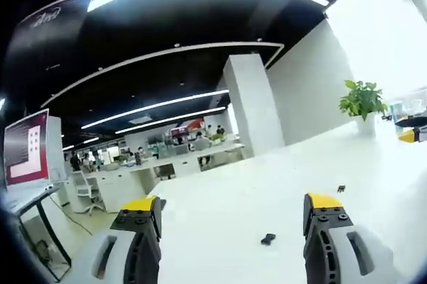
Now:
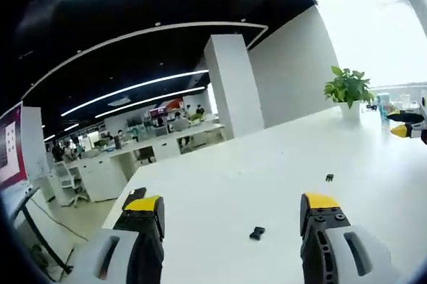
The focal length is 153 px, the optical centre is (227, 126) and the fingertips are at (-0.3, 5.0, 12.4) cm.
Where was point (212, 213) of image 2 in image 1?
[226, 222]
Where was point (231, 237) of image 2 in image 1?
[242, 243]
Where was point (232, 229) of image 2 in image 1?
[243, 236]
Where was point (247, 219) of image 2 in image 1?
[258, 228]
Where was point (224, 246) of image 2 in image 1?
[234, 251]
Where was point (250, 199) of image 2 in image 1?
[264, 210]
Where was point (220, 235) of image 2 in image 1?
[232, 241]
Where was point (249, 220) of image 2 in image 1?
[260, 228]
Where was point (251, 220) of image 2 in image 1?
[262, 228]
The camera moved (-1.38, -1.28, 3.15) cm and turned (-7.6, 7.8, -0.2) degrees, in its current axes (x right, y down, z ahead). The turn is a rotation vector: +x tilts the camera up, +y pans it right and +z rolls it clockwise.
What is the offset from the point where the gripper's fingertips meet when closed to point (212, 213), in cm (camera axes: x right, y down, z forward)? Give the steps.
Same point in image 1: (226, 222)
Lens distortion: too large to triangulate
Estimated depth ~ 32.1 cm
Right of the camera ~ -3.6 cm
Down from the camera ~ 20.6 cm
Offset = (right, down, depth) - fingertips = (-3.6, 20.6, 32.1) - (-0.3, 5.0, 12.4) = (-3.3, 15.6, 19.7) cm
If I closed now, would that point be between the fingertips? no
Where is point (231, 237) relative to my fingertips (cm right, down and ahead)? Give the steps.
Same point in image 1: (242, 243)
Lens distortion: too large to triangulate
Estimated depth ~ 22.9 cm
Right of the camera ~ 0.7 cm
Down from the camera ~ 20.6 cm
Offset = (right, down, depth) - fingertips = (0.7, 20.6, 22.9) - (-0.3, 5.0, 12.4) = (1.0, 15.6, 10.5) cm
If I closed now, would that point be between the fingertips? no
